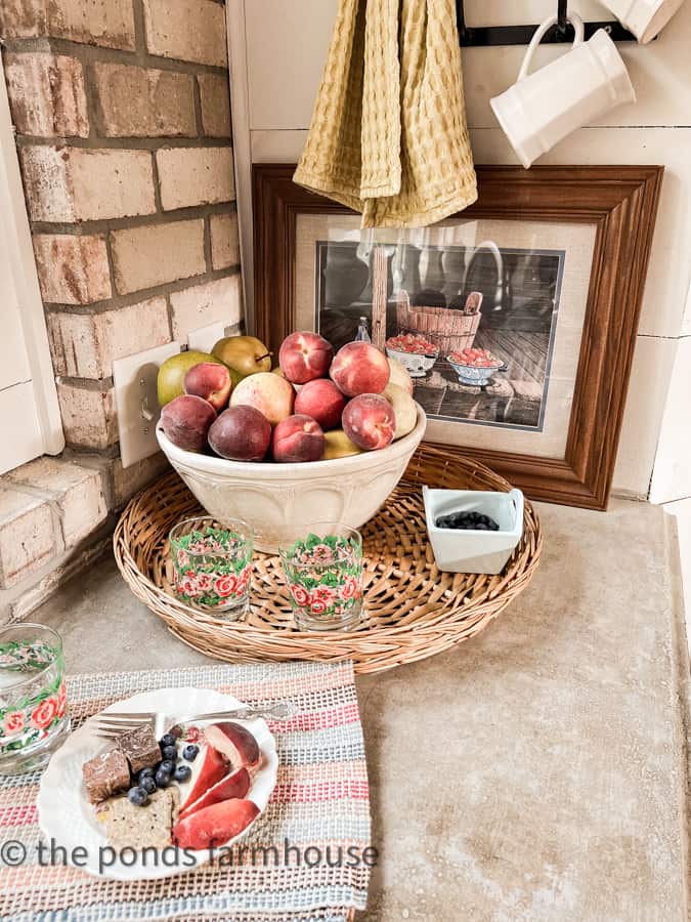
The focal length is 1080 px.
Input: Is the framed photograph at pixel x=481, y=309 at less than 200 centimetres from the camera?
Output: Yes.
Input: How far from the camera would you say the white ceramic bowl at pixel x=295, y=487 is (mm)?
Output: 1080
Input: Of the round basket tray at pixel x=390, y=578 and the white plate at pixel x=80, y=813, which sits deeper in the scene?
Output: round basket tray
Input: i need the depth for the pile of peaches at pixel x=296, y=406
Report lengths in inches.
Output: 45.1
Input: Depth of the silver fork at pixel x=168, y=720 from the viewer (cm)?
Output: 93.3
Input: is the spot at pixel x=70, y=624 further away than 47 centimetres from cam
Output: Yes.
